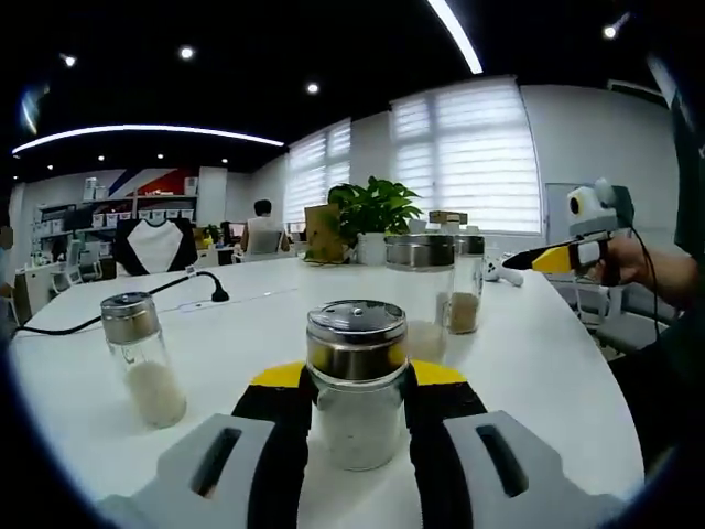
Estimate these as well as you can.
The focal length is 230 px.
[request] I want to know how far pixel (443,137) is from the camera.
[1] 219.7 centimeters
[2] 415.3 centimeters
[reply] 1
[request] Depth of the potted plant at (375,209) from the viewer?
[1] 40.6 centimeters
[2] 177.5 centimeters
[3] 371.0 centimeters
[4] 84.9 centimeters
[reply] 4
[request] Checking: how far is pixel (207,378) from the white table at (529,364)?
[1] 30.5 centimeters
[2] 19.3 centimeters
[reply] 1
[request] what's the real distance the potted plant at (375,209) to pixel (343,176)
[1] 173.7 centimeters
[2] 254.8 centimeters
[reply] 2
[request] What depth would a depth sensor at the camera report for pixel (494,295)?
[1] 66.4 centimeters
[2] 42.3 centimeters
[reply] 2
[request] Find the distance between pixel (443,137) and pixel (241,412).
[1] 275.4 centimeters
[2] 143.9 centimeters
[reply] 1
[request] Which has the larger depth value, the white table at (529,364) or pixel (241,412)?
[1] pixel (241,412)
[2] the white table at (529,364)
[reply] 2
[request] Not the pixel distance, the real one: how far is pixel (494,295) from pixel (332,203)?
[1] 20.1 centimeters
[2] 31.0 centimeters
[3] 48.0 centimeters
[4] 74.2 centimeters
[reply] 4
